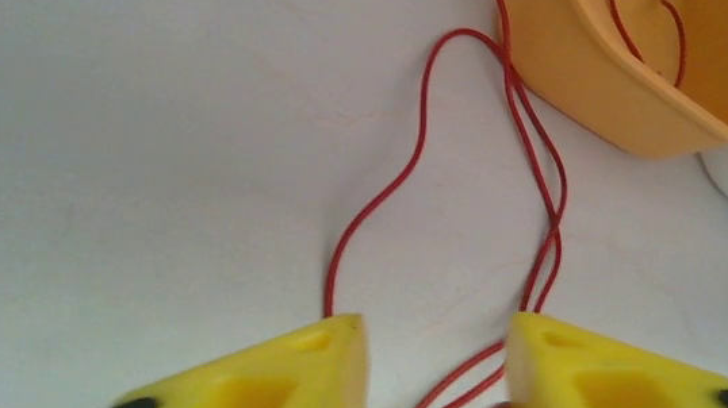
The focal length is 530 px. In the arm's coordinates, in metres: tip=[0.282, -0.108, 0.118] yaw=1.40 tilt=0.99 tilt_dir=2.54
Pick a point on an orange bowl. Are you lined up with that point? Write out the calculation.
Orange bowl: pixel (590, 49)
Going straight down, the gripper lands at: (266, 358)
Gap right in the picture: about 0.111 m
Gap up in the picture: about 0.124 m
Picture right, in the arm's axes = (cos(yaw), sin(yaw)) = (cos(1.40), sin(1.40)) = (0.170, 0.985)
Picture up, in the arm's axes = (-sin(yaw), cos(yaw)) = (-0.985, 0.170)
Move = gap right * picture right + gap up * picture up = 0.111 * (0.170, 0.985) + 0.124 * (-0.985, 0.170) = (-0.103, 0.130) m
Goal = tip + move = (0.282, -0.108) + (-0.103, 0.130) = (0.179, 0.022) m
Distance to move = sqrt((-0.103)^2 + 0.130^2) = 0.166 m
Lined up (within 0.02 m)? 0.166 >= 0.02, so no
